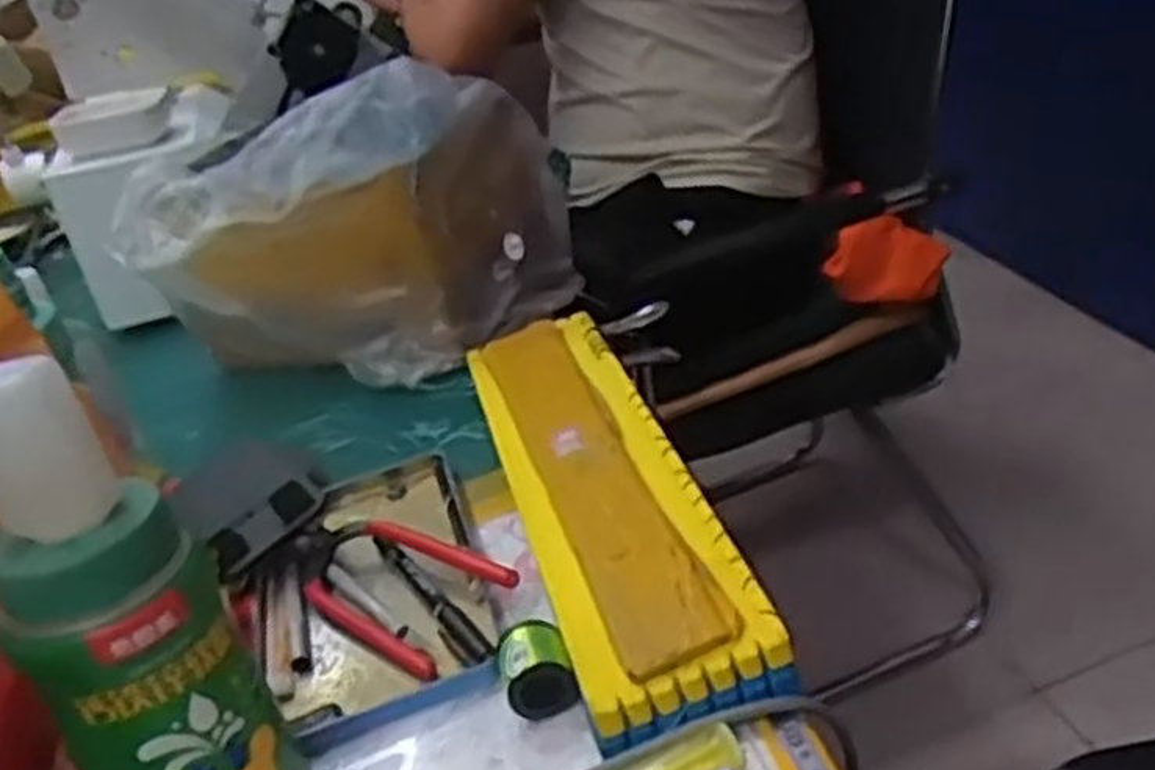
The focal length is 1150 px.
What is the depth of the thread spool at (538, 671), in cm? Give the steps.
Endpoints: (520, 621), (552, 718)
True size ≈ 4.1 cm
Size in the image = √((552 - 520)² + (718 - 621)²) = 102 px
Distance = focal length · true size / size in the image = 1150 · 4.1 / 102 = 46.2 cm
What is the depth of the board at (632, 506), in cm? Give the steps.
Endpoints: (565, 317), (703, 714)
True size ≈ 20.3 cm
Size in the image = √((703 - 565)² + (714 - 317)²) = 420 px
Distance = focal length · true size / size in the image = 1150 · 20.3 / 420 = 55.6 cm
